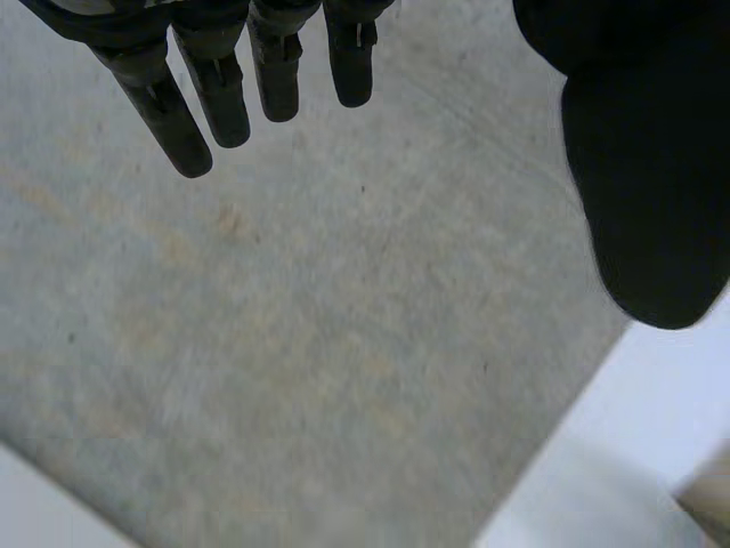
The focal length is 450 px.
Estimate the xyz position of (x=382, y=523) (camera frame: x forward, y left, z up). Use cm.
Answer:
(45.9, -1.7, -25.3)

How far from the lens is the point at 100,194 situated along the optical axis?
1.520 ft

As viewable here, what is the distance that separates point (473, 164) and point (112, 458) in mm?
482

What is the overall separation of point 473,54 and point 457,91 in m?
0.05

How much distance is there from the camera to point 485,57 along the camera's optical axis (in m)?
0.49

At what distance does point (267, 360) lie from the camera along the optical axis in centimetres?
46.2

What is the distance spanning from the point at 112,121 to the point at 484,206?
403 millimetres

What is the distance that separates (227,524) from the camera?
0.45 meters

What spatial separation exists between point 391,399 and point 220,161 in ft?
1.01

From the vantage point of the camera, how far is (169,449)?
1.484 ft

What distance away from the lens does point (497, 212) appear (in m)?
0.48

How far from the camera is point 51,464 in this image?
1.463 feet

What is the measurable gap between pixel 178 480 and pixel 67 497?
110 millimetres

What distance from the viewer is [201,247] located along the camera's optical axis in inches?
18.29

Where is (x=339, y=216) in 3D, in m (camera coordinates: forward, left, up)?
(0.472, 0.028, 0.065)

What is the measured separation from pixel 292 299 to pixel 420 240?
0.15m

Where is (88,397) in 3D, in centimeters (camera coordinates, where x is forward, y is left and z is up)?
(45.1, 28.2, -12.2)

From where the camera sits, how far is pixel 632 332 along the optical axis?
0.47 meters
